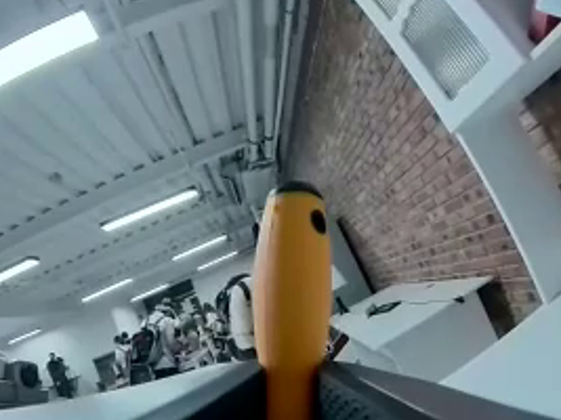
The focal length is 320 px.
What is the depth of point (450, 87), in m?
0.71
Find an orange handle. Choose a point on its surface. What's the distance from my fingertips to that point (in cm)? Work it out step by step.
Where the fingertips would meet: at (273, 362), depth ~ 10.7 cm
Orange handle: at (293, 276), depth ~ 10.4 cm
Forward = object depth - fingertip depth = 10.4 - 10.7 = -0.3 cm
Right of the fingertips ~ 0.7 cm
Down from the fingertips ~ -3.2 cm
Total distance = sqrt(forward**2 + right**2 + down**2) = sqrt((-0.3)**2 + 0.7**2 + (-3.2)**2) = 3.3 cm
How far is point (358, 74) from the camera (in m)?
1.63
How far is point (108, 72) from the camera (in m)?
1.95
